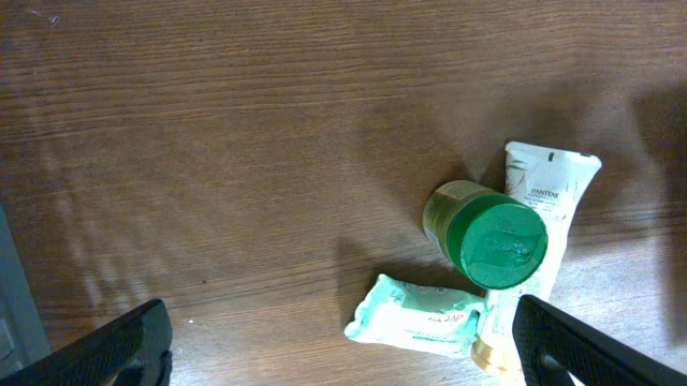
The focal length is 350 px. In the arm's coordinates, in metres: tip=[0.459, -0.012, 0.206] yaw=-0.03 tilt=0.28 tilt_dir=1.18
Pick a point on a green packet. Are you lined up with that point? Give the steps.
Green packet: pixel (413, 316)
Going straight down, the gripper lands at: (318, 185)
Error right in the image: about 0.080 m
Error up in the image: about -0.110 m
Image right, in the arm's axes = (cos(yaw), sin(yaw)) = (cos(-0.03), sin(-0.03)) = (1.000, -0.030)
Image up, in the arm's axes = (-sin(yaw), cos(yaw)) = (0.030, 1.000)
Move = error right * image right + error up * image up = 0.080 * (1.000, -0.030) + (-0.110) * (0.030, 1.000) = (0.077, -0.112) m
Target = tip + move = (0.459, -0.012) + (0.077, -0.112) = (0.536, -0.124) m
Distance to move = sqrt(0.077^2 + (-0.112)^2) = 0.136 m
Lined up (within 0.02 m)? 0.136 >= 0.02, so no
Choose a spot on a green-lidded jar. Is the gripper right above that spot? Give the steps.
Green-lidded jar: pixel (485, 229)
Going straight down, the gripper lands at: (318, 185)
Error right in the image: about 0.113 m
Error up in the image: about -0.018 m
Image right, in the arm's axes = (cos(yaw), sin(yaw)) = (cos(-0.03), sin(-0.03)) = (1.000, -0.030)
Image up, in the arm's axes = (-sin(yaw), cos(yaw)) = (0.030, 1.000)
Move = error right * image right + error up * image up = 0.113 * (1.000, -0.030) + (-0.018) * (0.030, 1.000) = (0.112, -0.021) m
Target = tip + move = (0.459, -0.012) + (0.112, -0.021) = (0.571, -0.033) m
Distance to move = sqrt(0.112^2 + (-0.021)^2) = 0.114 m
Lined up (within 0.02 m)? 0.114 >= 0.02, so no
